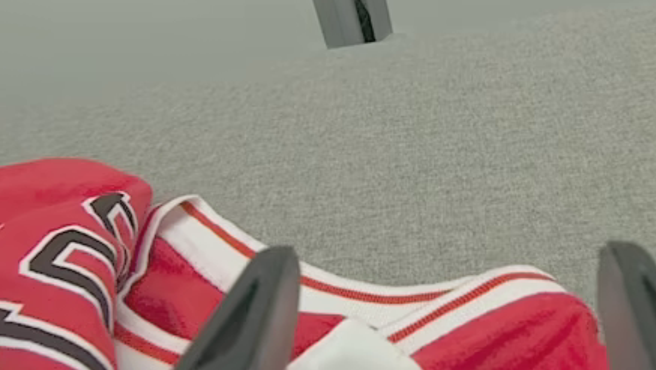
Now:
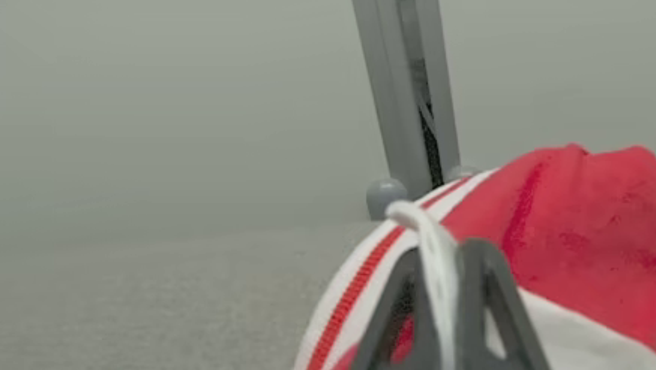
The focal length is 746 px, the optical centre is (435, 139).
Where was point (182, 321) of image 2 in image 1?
[124, 121]
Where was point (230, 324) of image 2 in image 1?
[166, 118]
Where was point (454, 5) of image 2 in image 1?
out of view
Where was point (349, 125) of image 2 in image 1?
out of view
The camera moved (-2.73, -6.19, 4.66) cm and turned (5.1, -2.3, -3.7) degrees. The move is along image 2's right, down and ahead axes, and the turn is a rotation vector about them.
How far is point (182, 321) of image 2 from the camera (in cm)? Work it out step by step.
Match in image 1: (124, 121)
Lens distortion: small
Corrected for the turn = (124, 121) rotated by (-5.1, 2.3, 3.7) degrees = (158, 168)
Shift in y = 168 − 321 = -153 px
Pixels from centre = 168 − 139 = 29 px
Depth = (focal length × move down − pixels from centre × move ahead) / shift = (746 × (-6.19) − 29 × 4.66) / (-153) = (-4617.74 − 135.14) / (-153) = -4752.88 / (-153) = 31.1 cm
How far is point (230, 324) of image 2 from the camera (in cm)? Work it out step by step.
Match in image 1: (166, 118)
Lens distortion: small
Corrected for the turn = (166, 118) rotated by (-5.1, 2.3, 3.7) degrees = (199, 168)
Shift in y = 168 − 324 = -156 px
Pixels from centre = 168 − 139 = 29 px
Depth = (focal length × move down − pixels from centre × move ahead) / shift = (746 × (-6.19) − 29 × 4.66) / (-156) = (-4617.74 − 135.14) / (-156) = -4752.88 / (-156) = 30.5 cm
